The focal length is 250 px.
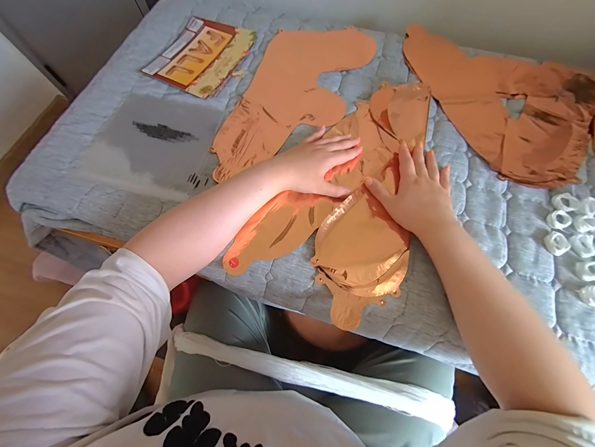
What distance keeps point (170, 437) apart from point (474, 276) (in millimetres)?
379

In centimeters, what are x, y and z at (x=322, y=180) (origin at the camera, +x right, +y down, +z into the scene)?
(3.8, -6.7, 39.0)

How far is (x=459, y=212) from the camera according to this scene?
402 millimetres

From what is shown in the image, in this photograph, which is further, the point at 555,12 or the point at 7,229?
the point at 7,229

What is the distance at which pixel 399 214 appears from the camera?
38.1 cm

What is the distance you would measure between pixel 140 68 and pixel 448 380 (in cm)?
90.4

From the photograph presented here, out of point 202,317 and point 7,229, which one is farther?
point 7,229

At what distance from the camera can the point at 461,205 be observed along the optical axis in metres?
0.41

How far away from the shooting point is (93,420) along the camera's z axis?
0.23m

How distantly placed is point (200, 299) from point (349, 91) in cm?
54.6

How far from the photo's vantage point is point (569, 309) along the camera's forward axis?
0.34 metres

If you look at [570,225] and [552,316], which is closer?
[552,316]

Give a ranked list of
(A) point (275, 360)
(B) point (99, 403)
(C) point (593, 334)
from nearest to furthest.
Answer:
(B) point (99, 403), (C) point (593, 334), (A) point (275, 360)

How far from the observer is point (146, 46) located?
1.836ft

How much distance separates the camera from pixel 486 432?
0.26 metres

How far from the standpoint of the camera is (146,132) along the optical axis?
1.510ft

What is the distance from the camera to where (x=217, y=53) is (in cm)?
53.5

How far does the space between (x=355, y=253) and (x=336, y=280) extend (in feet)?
0.16

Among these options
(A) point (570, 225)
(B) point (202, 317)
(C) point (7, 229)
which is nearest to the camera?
(A) point (570, 225)

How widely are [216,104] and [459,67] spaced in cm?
50.0

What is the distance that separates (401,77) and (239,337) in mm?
637

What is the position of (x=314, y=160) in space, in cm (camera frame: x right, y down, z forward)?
(2.6, -9.8, 39.0)

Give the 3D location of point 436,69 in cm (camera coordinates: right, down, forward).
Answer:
(28.6, -31.5, 51.5)
